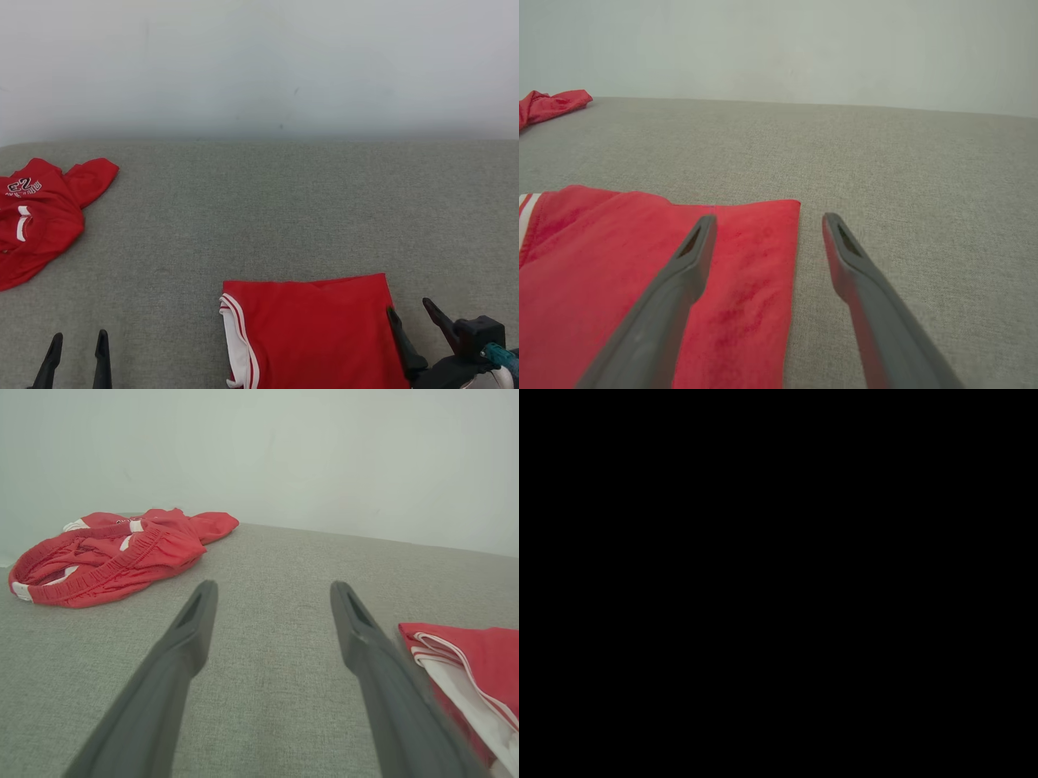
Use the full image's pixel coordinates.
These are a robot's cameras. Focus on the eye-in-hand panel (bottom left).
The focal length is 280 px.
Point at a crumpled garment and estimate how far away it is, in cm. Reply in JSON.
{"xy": [124, 554], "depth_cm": 28.9}
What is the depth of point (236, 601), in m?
0.29
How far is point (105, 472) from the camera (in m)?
0.65
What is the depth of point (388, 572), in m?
0.38
